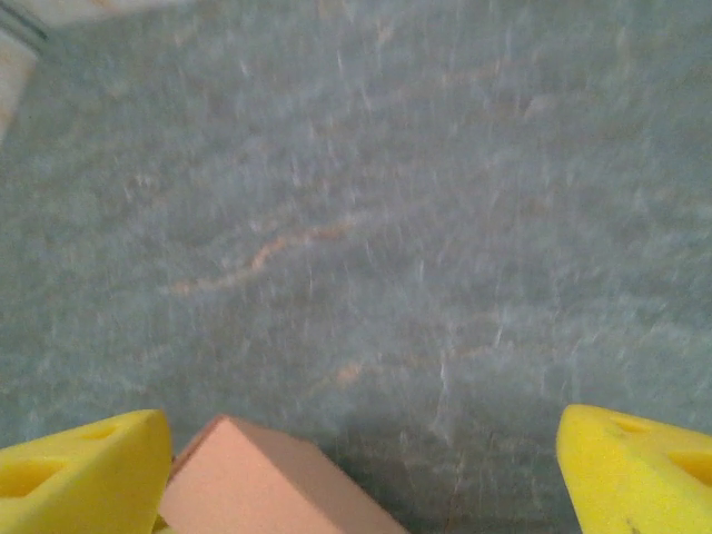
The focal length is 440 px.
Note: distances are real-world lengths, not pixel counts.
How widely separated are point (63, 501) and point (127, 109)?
19.05 inches

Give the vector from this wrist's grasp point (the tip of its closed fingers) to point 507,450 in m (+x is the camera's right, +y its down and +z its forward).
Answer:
(0.078, 0.064, 0.135)

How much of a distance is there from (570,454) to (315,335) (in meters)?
0.22

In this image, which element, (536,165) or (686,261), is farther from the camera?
(536,165)

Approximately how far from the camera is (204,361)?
324 mm

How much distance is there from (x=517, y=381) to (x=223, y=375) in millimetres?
201

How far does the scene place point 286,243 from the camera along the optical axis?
32.4 cm

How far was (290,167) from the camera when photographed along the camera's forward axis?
0.34 meters

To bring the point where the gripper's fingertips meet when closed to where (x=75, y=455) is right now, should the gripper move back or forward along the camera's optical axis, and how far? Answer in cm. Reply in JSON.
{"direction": "back", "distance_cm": 2.2}

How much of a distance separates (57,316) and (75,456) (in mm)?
412

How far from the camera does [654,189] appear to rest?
23.6 centimetres

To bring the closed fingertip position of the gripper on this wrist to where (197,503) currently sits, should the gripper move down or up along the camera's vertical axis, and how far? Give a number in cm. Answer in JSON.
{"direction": "down", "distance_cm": 5.3}

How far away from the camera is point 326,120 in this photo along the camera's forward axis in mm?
342

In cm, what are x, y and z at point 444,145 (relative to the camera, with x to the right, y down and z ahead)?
(5.7, -8.0, 29.4)

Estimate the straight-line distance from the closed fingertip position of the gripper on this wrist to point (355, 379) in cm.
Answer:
18.4

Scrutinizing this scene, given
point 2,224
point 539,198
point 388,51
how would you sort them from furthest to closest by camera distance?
point 2,224, point 388,51, point 539,198

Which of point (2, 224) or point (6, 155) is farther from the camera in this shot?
point (6, 155)

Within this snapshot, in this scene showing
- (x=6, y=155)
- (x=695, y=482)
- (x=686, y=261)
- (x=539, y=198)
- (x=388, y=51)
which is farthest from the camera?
(x=6, y=155)

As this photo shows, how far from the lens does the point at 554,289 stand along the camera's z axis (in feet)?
0.79

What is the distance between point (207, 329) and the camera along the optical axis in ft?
1.08

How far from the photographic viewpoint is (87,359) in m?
0.37

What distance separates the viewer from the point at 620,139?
25.0 cm

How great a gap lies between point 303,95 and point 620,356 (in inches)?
11.59

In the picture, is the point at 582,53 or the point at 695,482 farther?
the point at 582,53

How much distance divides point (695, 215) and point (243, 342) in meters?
0.29

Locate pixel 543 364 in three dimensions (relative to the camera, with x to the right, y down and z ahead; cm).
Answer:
(9.9, 5.4, 23.3)

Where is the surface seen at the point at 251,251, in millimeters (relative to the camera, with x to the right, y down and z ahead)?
(-83, -9, 334)
